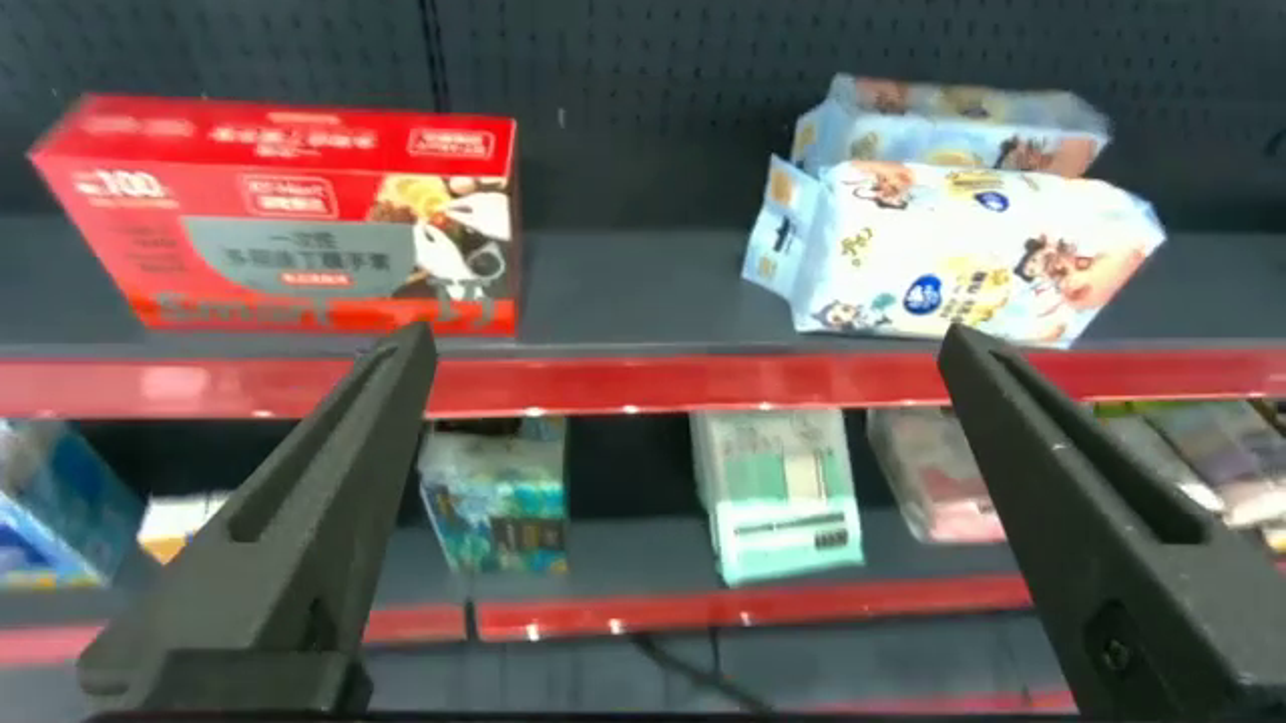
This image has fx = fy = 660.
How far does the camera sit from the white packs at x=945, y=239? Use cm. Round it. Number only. 41
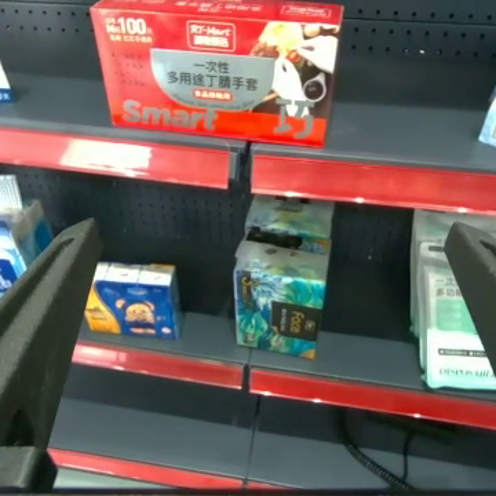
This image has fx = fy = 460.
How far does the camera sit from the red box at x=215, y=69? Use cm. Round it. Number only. 44
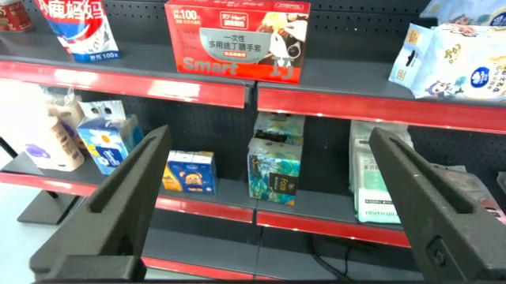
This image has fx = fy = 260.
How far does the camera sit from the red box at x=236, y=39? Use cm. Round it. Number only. 44
